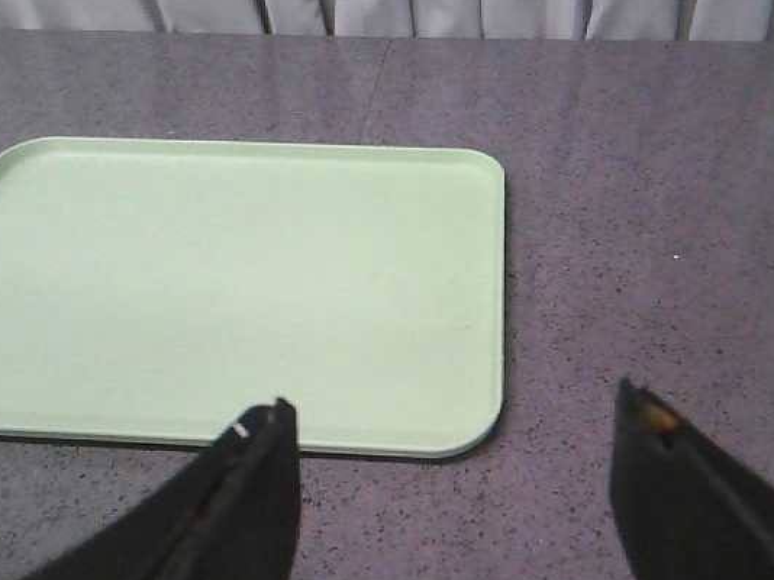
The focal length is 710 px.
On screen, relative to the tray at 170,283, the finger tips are lower.
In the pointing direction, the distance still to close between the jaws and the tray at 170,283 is 30.0 centimeters.
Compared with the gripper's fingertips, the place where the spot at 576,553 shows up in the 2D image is lower.
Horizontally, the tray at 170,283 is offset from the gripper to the left.
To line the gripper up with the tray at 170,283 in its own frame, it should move 16.6 centimeters to the left and 9.7 centimeters down.
